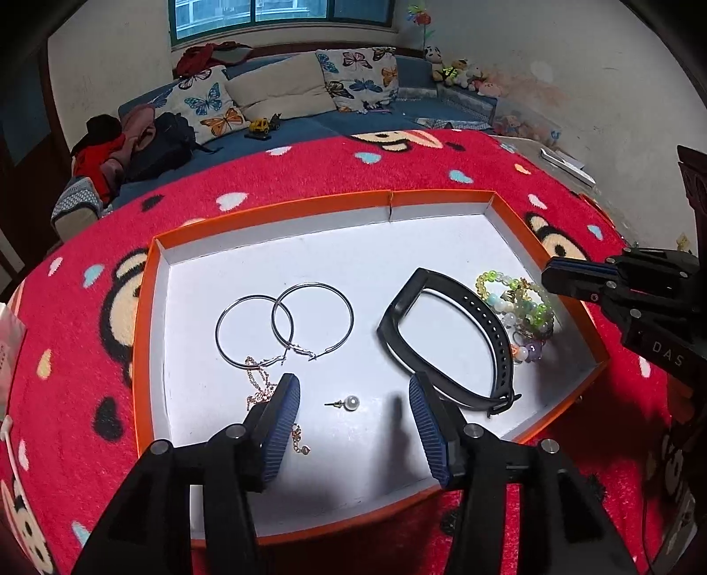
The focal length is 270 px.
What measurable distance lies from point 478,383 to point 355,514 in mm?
105

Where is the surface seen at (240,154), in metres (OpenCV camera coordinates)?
(-0.482, -0.648, 0.944)

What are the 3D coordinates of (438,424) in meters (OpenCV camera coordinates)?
(0.028, 0.039, 0.083)

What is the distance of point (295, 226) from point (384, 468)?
17.2cm

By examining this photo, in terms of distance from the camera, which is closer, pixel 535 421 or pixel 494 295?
pixel 535 421

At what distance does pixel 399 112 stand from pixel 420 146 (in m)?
1.48

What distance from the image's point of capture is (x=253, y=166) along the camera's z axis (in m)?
0.27

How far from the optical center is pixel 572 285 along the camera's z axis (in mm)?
124

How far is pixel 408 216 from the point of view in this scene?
22.2 centimetres

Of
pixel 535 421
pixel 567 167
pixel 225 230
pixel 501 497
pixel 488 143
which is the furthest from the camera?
pixel 567 167

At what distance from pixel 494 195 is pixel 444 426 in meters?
0.24

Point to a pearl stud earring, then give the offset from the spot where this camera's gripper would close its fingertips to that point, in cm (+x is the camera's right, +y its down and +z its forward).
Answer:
(349,402), offset (-0.2, 1.6, 0.9)

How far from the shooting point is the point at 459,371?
0.508 feet

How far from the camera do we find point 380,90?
54.36 inches

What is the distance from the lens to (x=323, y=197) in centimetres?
18.6

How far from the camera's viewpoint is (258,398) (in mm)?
135

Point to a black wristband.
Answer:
(446, 349)

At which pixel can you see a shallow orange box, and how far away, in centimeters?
(153,283), 14.4 centimeters

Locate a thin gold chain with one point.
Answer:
(259, 389)

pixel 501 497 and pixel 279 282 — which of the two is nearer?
pixel 501 497

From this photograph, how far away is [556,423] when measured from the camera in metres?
0.14
